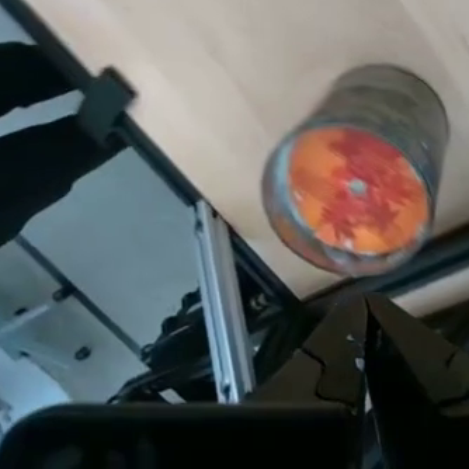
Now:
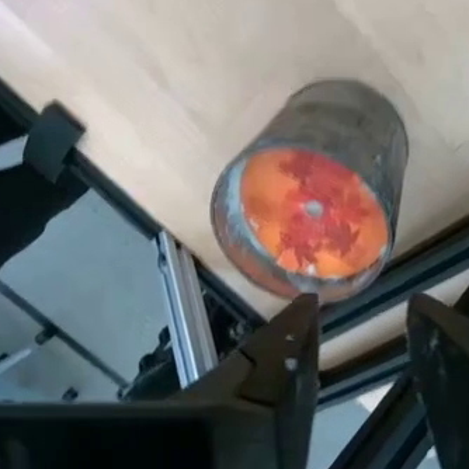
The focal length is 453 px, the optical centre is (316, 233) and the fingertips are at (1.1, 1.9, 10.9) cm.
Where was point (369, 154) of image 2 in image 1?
[416, 138]
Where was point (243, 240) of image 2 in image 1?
[286, 212]
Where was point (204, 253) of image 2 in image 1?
[238, 222]
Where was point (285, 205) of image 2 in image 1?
[330, 182]
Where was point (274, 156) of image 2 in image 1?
[326, 134]
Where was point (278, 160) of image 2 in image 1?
[329, 138]
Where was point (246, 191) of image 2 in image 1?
[294, 166]
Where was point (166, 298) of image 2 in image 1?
[200, 267]
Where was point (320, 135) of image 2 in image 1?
[372, 117]
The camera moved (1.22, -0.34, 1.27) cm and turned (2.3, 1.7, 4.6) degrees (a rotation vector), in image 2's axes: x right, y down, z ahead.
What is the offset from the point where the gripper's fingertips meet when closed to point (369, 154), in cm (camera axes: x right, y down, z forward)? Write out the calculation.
Same point in image 1: (416, 138)
Lens distortion: small
With the camera's turn undone = (416, 138) rotated by (-2.3, -1.7, -4.6) degrees = (394, 150)
Parallax in x = 394 − 369 = 25 px
Pixels from centre = 394 − 316 = 78 px
Depth = (focal length × move right − pixels from centre × move ahead) / parallax = (453 × 1.22 − 78 × 1.27) / 25 = (552.66 − 99.06) / 25 = 453.6 / 25 = 18.1 cm
Right of the camera = (x − centre x) × depth / focal length = (369 − 316) × 18.1 / 453 = 2.1 cm
Down from the camera = (y − centre y) × depth / focal length = (154 − 233) × 18.1 / 453 = -3.2 cm
From the fingertips = (right, down, depth) − fingertips = (2.1, -3.2, 18.1) − (1.1, 1.9, 10.9) = (1.0, -5.1, 7.2) cm
Between the fingers? no
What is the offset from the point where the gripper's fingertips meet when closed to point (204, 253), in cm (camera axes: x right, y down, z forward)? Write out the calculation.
Same point in image 1: (238, 222)
Lens distortion: small
With the camera's turn undone = (238, 222) rotated by (-2.3, -1.7, -4.6) degrees = (224, 247)
Parallax in x = 224 − 204 = 20 px
Pixels from centre = 224 − 316 = -92 px
Depth = (focal length × move right − pixels from centre × move ahead) / parallax = (453 × 1.22 − (-92) × 1.27) / 20 = (552.66 − (-116.84)) / 20 = 669.5 / 20 = 33.5 cm
Right of the camera = (x − centre x) × depth / focal length = (204 − 316) × 33.5 / 453 = -8.3 cm
Down from the camera = (y − centre y) × depth / focal length = (253 − 233) × 33.5 / 453 = 1.5 cm
From the fingertips = (right, down, depth) − fingertips = (-8.3, 1.5, 33.5) − (1.1, 1.9, 10.9) = (-9.4, -0.4, 22.6) cm
Between the fingers? no
